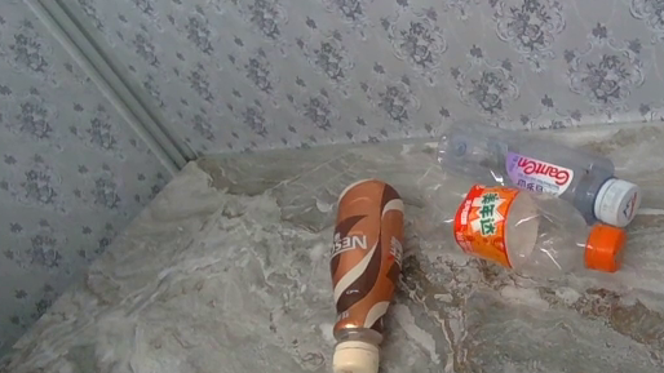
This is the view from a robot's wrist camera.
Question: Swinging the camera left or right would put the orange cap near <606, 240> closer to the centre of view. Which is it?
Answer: right

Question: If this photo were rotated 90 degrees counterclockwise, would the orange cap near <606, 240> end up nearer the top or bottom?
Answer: top

